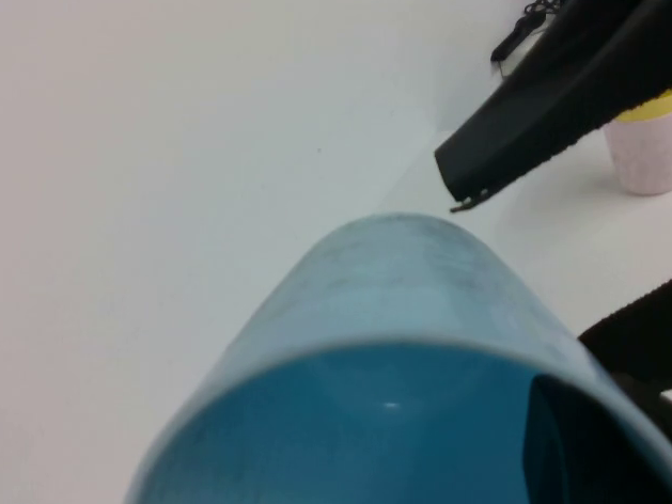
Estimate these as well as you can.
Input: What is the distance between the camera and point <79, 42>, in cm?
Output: 46.1 cm
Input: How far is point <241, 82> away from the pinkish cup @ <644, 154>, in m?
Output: 0.363 m
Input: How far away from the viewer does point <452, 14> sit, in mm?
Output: 799 mm
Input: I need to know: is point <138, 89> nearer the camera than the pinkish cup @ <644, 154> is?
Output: yes
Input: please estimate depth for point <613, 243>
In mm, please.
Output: 591 mm
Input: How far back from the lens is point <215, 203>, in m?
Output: 0.574 m
